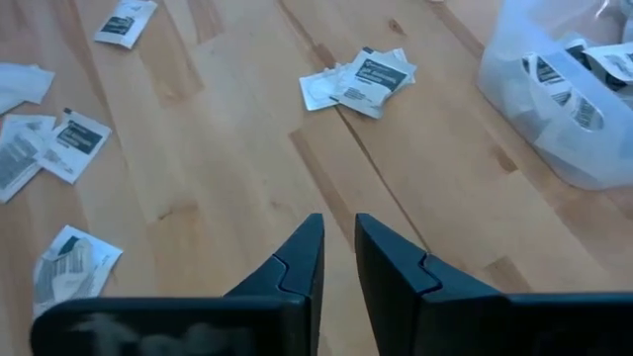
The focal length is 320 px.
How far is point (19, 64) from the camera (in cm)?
32.3
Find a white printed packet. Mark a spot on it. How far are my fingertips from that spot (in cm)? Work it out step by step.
Where the fingertips would meet: at (345, 230), depth ≈ 10.9 cm
White printed packet: at (77, 137), depth ≈ 28.2 cm
Forward = object depth − fingertip depth = 28.2 − 10.9 = 17.3 cm
Right of the fingertips ≈ -21.9 cm
Down from the fingertips ≈ -5.2 cm
Total distance = √(forward² + right² + down²) = √(17.3² + (-21.9)² + (-5.2)²) = 28.4 cm
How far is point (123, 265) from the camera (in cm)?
24.1
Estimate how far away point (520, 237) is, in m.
0.212
